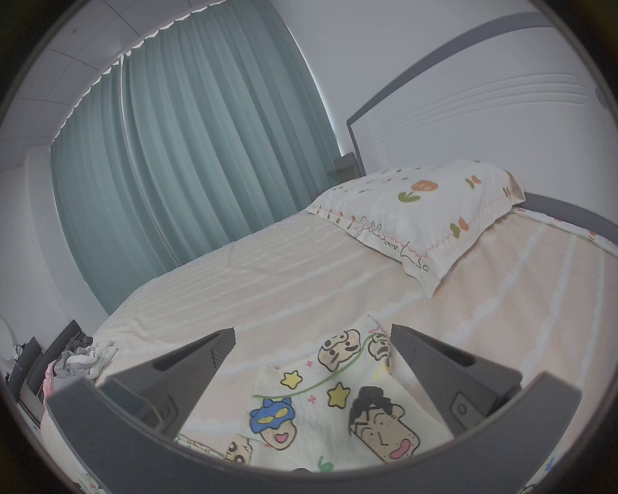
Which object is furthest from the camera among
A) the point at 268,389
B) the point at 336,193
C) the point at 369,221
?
the point at 336,193

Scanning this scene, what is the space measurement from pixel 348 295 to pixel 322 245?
20.5cm

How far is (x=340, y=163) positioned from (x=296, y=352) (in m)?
1.29

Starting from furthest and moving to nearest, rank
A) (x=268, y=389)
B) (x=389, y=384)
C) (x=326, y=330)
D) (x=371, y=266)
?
(x=371, y=266) > (x=326, y=330) > (x=268, y=389) > (x=389, y=384)

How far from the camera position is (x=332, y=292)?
0.26m

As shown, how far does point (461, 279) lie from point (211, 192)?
55.91 inches

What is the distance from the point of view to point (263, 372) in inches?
6.29

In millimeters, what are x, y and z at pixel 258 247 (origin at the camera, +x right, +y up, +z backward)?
(-196, 0, -635)

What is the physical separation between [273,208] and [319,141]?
0.67 metres

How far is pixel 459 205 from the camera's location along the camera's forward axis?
8.04 inches

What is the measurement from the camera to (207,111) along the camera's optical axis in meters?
0.91

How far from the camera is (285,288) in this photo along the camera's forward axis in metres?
0.31

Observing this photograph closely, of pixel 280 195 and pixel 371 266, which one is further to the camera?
pixel 280 195

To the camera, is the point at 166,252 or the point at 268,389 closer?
the point at 268,389

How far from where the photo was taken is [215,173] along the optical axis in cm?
108.3

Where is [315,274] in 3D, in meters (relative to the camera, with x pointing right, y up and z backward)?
(0.013, -0.051, -0.318)

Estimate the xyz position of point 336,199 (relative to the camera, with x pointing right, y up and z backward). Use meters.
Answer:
(0.095, 0.168, -0.563)

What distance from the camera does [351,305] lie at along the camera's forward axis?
0.709 ft

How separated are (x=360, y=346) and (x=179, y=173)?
152.8cm

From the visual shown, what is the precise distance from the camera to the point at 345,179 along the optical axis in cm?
120.1

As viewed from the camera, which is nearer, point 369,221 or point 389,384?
point 389,384

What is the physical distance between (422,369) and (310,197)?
1389 mm

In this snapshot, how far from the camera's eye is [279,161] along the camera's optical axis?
119.1 cm
